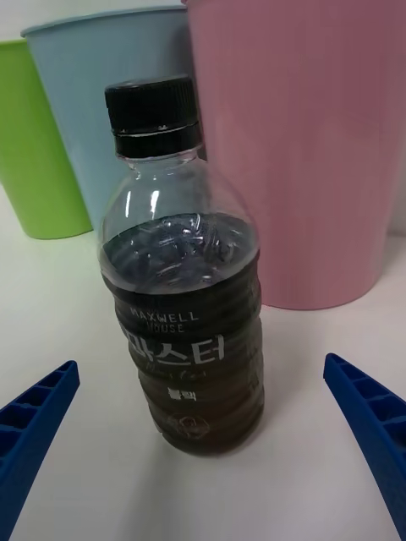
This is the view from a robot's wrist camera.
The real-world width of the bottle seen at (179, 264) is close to 6.1 centimeters.
